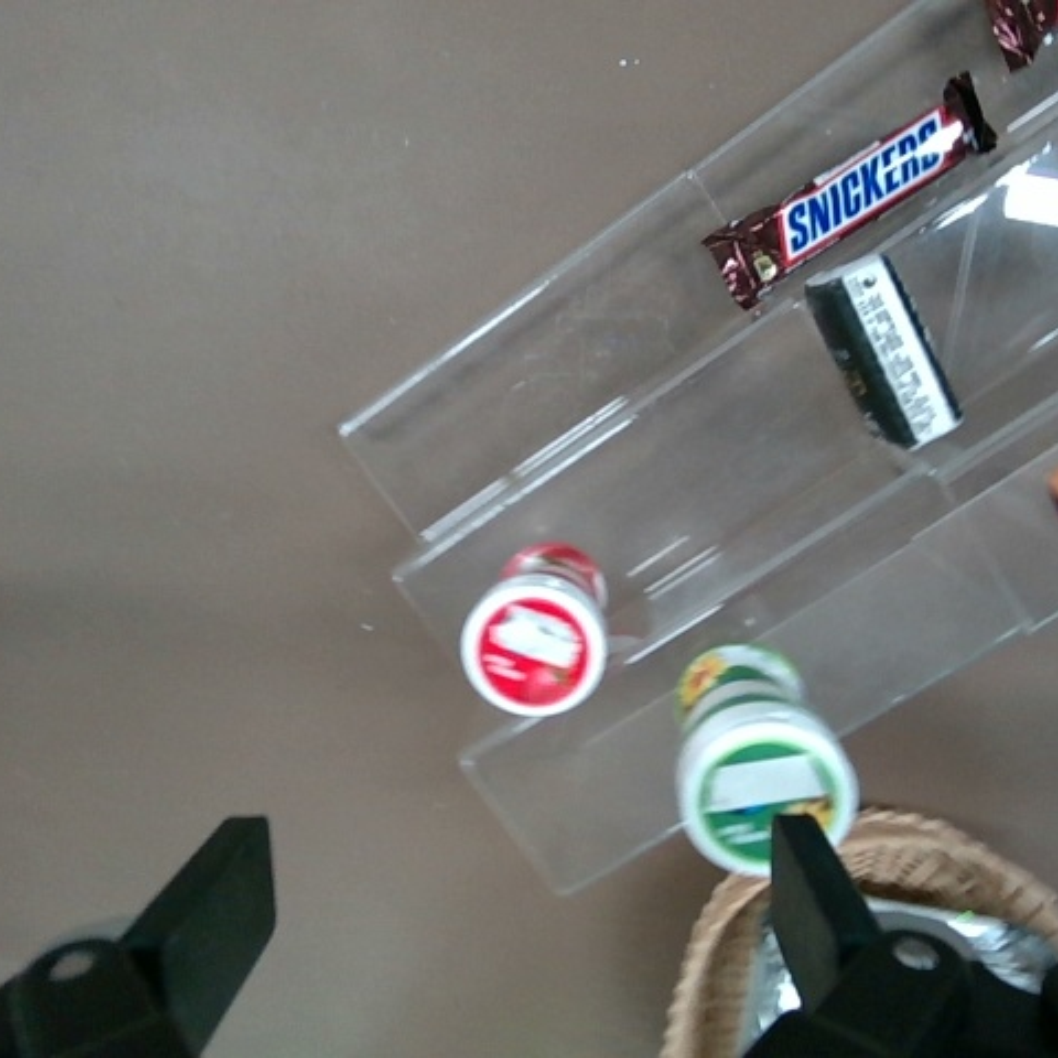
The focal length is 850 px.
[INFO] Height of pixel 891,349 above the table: 5 in
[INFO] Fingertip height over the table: 14 in
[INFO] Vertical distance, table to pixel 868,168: 2 in
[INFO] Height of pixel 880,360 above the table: 5 in
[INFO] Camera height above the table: 19 in
